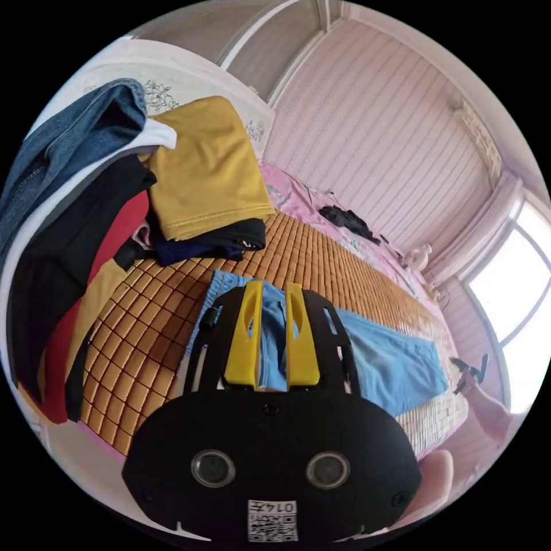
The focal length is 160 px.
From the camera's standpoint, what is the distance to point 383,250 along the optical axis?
1194 millimetres

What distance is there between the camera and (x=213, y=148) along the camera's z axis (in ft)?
0.764

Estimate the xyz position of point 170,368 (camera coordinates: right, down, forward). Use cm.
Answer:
(-15.6, 12.6, 18.4)

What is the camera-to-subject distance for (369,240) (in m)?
1.176

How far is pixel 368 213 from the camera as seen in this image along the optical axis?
64.59 inches

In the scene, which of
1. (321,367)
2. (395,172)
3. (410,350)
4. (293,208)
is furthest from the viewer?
(395,172)

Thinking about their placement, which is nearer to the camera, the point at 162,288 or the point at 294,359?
the point at 294,359

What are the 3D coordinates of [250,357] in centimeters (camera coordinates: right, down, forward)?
(-1.2, 3.4, 6.8)

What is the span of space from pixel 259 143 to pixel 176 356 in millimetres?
1736

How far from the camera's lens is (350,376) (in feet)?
0.202

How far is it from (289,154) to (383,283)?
61.29 inches

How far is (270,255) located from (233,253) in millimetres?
125

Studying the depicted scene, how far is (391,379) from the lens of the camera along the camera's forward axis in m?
0.326

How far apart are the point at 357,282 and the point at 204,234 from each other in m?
0.558

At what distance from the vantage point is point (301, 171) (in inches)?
59.32

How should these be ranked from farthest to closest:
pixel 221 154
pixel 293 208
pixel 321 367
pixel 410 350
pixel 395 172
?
1. pixel 395 172
2. pixel 293 208
3. pixel 410 350
4. pixel 221 154
5. pixel 321 367

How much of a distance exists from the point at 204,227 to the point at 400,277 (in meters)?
1.270

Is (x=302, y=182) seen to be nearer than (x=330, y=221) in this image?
No

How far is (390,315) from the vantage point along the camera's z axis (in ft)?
1.861

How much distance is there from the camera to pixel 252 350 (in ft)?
0.234

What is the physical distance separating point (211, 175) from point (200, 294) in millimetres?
216

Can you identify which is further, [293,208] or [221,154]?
[293,208]

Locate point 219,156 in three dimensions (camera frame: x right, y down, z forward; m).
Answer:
(-0.111, -0.237, 0.241)
